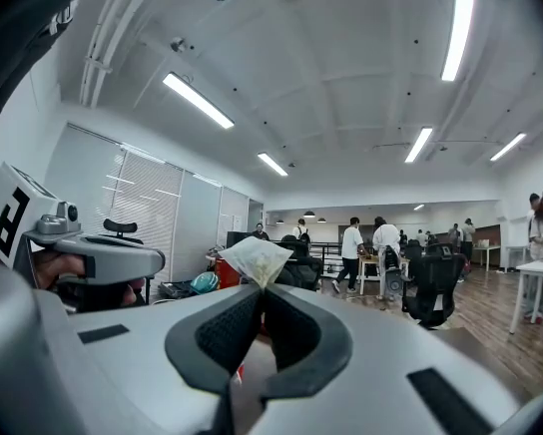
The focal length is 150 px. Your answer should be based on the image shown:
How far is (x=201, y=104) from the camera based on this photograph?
1.66 meters

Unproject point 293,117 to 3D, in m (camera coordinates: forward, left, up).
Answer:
(3.027, -0.527, 2.278)

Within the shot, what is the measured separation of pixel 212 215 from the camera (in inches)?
132.79

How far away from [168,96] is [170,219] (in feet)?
7.86

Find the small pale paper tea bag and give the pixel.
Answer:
(256, 257)

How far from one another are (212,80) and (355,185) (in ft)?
15.37

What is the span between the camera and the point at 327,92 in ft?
7.51

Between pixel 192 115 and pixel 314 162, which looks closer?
pixel 192 115

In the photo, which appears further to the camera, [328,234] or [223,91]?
[328,234]

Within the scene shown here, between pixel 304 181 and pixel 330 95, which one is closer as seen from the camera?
pixel 330 95

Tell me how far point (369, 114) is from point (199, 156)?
3954 mm

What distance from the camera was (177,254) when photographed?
2.58 meters

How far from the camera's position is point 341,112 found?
273.8 centimetres

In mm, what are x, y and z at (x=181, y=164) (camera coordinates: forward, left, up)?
(2646, 1812, 1068)

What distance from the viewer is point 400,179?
3776 millimetres

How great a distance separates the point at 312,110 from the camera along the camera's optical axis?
2.79 metres

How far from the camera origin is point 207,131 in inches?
122.59

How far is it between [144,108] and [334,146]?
15.323 ft
